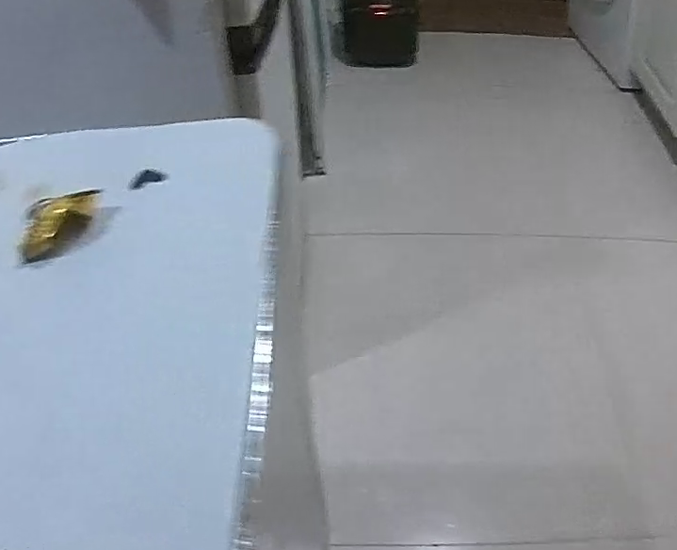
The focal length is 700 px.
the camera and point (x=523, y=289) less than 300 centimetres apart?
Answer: Yes.
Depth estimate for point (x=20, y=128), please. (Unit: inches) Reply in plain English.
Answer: From where the picture was taken, point (x=20, y=128) is about 36.0 inches away.
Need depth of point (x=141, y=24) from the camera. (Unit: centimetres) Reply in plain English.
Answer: In camera coordinates, point (x=141, y=24) has a depth of 82.4 centimetres.
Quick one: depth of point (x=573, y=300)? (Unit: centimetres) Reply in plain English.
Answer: In this image, the depth of point (x=573, y=300) is roughly 148.8 centimetres.
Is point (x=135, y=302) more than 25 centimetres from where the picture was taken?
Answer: Yes.
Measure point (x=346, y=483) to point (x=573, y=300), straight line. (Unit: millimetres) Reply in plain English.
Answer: The distance from point (x=346, y=483) to point (x=573, y=300) is 673 millimetres.
